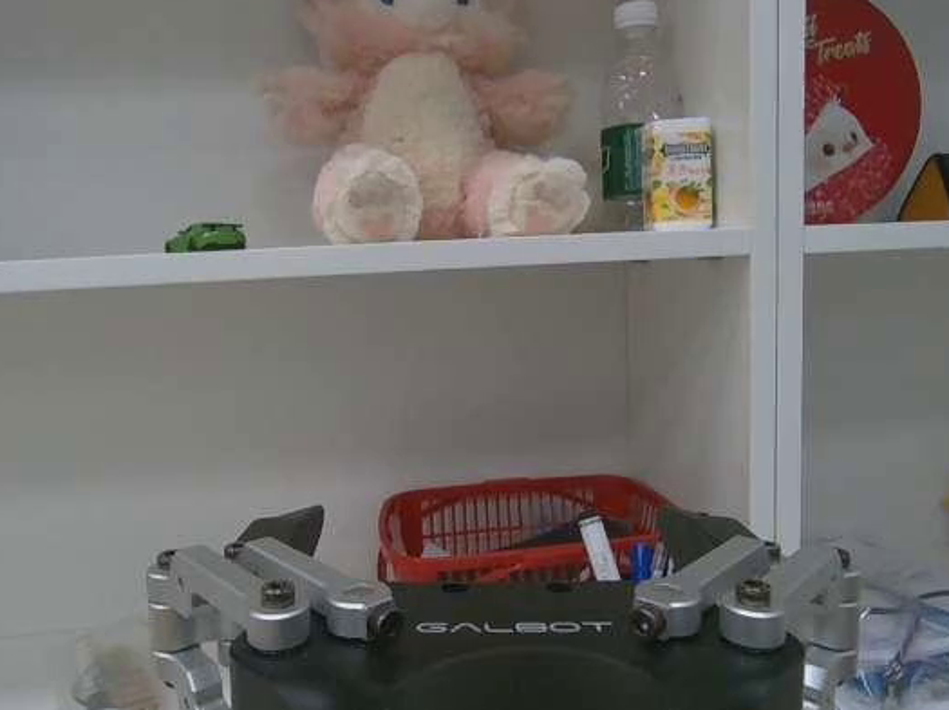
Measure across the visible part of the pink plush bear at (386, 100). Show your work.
Physical size ≈ 21.4 cm
Edge pixels: (279, 122), (538, 71)
Apparent size = √((538 − 279)² + (122 − 71)²) = 264 px
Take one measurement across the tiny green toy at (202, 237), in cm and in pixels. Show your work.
Physical size ≈ 5.3 cm
Edge pixels: (174, 237), (244, 237)
Apparent size = 244 − 174 = 70 px
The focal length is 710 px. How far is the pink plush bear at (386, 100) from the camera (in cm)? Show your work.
Depth = focal length × physical size ÷ apparent size = 710 × 21.4 ÷ 264 = 57.6 cm
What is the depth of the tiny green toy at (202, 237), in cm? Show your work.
Depth = focal length × physical size ÷ apparent size = 710 × 5.3 ÷ 70 = 53.8 cm
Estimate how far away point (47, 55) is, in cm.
62.9
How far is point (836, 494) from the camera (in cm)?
77.4
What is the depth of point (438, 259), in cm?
45.0
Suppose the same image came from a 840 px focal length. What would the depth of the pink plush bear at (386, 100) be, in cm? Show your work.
Depth = focal length × physical size ÷ apparent size = 840 × 21.4 ÷ 264 = 68.1 cm
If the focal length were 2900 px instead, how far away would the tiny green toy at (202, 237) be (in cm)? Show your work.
Depth = focal length × physical size ÷ apparent size = 2900 × 5.3 ÷ 70 = 219.6 cm
